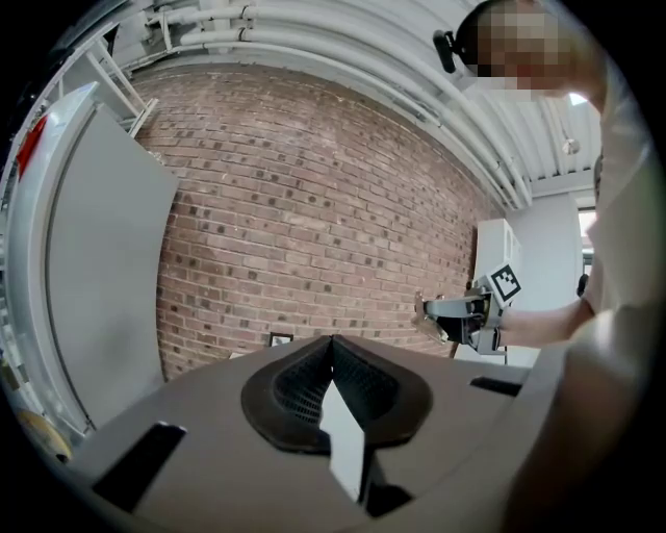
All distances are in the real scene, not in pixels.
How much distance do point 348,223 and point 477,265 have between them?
1362mm

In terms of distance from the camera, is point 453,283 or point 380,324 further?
point 453,283

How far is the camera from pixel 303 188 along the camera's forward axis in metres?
0.721

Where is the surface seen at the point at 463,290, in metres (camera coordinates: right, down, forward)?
(1.231, 0.251, 1.219)

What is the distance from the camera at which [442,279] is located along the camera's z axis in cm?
108.8

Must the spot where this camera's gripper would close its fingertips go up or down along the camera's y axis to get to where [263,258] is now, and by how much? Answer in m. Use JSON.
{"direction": "up", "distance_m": 0.079}

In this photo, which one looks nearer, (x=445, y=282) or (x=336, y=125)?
(x=336, y=125)

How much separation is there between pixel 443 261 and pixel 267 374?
4.480 ft

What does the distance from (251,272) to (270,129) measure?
0.745 metres

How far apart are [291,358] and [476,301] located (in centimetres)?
30.5

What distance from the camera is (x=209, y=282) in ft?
1.966

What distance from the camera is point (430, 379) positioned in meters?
0.052

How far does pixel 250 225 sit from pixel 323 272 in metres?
0.406

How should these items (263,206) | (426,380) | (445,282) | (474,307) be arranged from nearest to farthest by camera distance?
(426,380), (474,307), (263,206), (445,282)

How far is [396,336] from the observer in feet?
3.105

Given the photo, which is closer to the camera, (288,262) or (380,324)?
(288,262)

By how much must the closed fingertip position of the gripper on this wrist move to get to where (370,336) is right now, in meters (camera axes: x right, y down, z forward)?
(0.222, 0.380, 0.768)

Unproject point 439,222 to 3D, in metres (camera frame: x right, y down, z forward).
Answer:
(0.828, -0.326, 1.060)

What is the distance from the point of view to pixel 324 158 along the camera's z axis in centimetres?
74.6

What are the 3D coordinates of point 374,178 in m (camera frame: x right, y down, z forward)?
(0.246, -0.510, 0.850)

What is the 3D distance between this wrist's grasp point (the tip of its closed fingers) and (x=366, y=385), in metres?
0.042

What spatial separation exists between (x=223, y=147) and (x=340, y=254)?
81.7 cm

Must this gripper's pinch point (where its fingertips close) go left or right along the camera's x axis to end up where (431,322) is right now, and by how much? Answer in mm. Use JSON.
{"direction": "right", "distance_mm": 180}

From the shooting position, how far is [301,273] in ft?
2.409

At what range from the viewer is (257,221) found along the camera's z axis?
661mm

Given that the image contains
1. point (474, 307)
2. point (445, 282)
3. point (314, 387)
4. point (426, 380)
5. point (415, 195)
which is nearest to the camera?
point (426, 380)

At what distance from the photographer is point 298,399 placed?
7.1 centimetres
